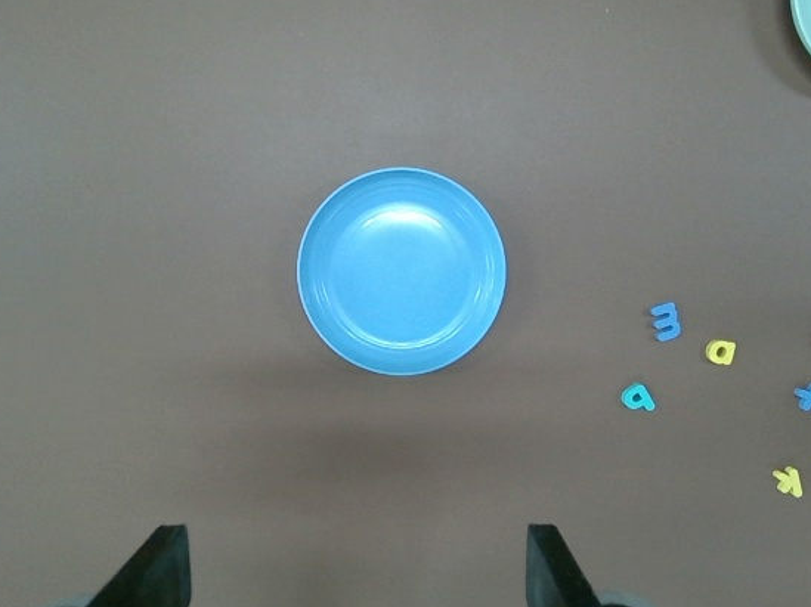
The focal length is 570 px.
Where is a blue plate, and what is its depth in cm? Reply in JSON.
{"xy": [402, 271], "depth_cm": 56.1}
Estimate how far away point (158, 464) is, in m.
0.597
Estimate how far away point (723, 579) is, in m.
0.622
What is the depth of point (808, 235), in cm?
56.5
